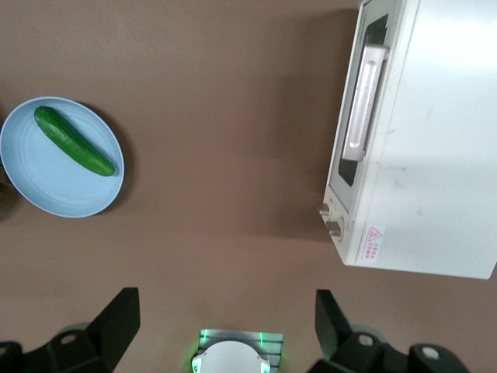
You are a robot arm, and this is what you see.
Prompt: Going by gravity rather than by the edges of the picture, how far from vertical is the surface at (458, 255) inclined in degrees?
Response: 89°

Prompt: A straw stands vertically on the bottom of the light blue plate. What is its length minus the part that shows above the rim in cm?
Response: 2 centimetres

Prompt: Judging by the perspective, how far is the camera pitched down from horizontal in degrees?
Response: 71°

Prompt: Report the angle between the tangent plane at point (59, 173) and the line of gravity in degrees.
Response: 89°

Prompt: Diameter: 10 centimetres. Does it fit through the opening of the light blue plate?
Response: yes

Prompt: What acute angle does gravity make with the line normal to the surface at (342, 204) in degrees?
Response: 86°

